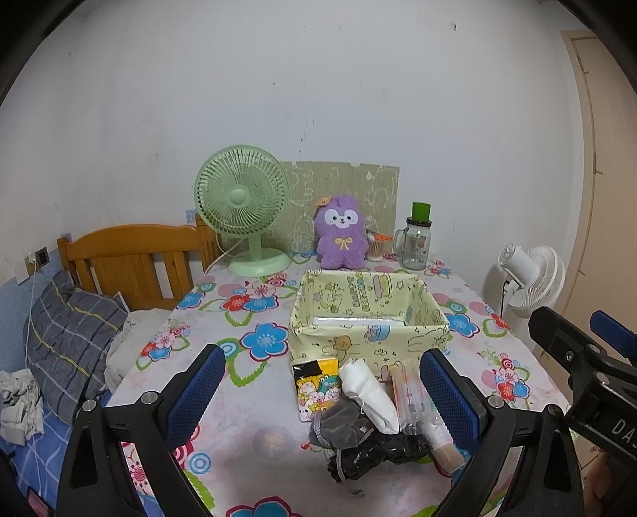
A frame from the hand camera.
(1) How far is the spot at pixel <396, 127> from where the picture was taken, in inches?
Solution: 24.2 inches
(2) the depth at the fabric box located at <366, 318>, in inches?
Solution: 16.7 inches
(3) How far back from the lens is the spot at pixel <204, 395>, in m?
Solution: 0.084 meters
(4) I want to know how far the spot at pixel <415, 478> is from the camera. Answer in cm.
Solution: 17.6 centimeters
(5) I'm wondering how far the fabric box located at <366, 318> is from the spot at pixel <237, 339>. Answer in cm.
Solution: 22.7 centimeters
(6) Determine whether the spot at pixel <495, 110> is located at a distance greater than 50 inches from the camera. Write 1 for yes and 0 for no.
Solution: 0
